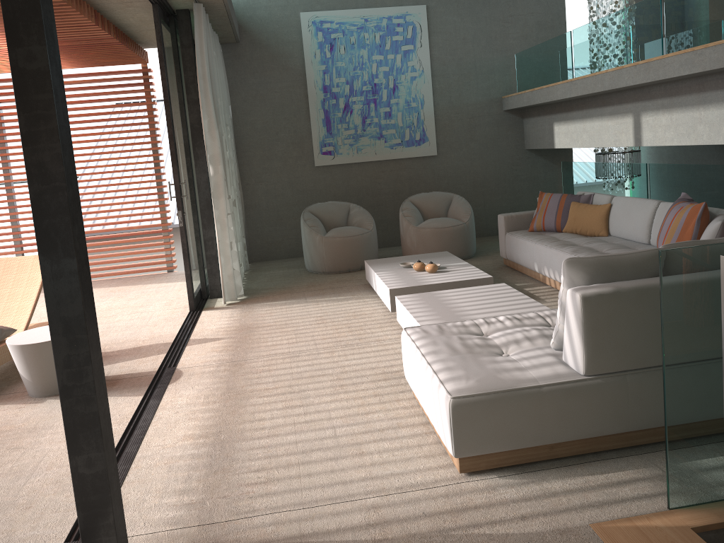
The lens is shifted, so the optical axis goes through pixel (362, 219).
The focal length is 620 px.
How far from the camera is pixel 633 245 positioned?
5.39 meters

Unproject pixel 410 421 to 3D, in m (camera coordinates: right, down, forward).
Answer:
(0.25, 1.05, 3.25)

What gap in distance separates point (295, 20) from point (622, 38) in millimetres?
4188

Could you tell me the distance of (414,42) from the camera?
857 centimetres

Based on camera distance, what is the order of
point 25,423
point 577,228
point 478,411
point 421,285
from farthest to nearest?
point 577,228 > point 421,285 > point 25,423 > point 478,411

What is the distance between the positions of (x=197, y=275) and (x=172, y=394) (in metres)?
2.81

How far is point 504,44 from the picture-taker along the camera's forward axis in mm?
8769

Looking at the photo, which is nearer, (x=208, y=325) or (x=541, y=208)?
(x=208, y=325)

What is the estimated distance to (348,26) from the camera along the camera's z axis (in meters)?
8.42

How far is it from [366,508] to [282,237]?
6275 mm

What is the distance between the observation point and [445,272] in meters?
5.64

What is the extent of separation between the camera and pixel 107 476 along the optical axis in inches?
86.7

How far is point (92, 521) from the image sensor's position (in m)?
2.21

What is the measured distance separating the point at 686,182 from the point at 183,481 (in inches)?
219

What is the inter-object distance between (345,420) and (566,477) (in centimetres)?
119

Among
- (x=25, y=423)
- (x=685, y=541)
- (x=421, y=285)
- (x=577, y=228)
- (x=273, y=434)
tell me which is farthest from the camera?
(x=577, y=228)

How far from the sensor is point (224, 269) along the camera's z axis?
624 cm

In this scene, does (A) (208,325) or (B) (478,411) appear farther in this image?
(A) (208,325)

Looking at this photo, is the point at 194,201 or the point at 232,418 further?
the point at 194,201

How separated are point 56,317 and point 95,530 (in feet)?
2.57

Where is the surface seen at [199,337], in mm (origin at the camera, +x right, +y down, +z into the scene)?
(-1337, 976, 5146)

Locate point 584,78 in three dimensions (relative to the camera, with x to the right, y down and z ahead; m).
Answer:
(2.32, -1.47, 6.51)

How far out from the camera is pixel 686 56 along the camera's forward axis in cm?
490
